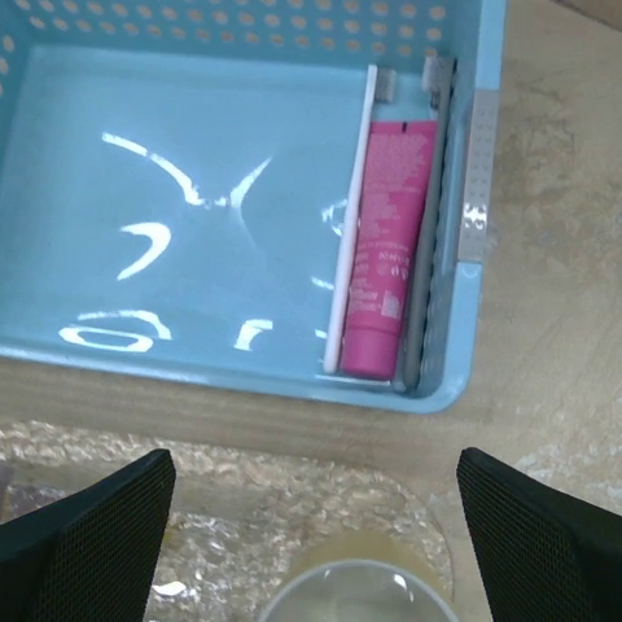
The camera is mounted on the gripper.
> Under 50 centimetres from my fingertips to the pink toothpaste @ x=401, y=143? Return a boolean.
true
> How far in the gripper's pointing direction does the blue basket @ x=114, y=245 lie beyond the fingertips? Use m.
0.195 metres
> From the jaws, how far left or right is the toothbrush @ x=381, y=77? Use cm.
3.9 centimetres right
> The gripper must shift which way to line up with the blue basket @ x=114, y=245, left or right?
left
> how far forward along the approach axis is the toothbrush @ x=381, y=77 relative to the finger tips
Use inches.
10.1 inches
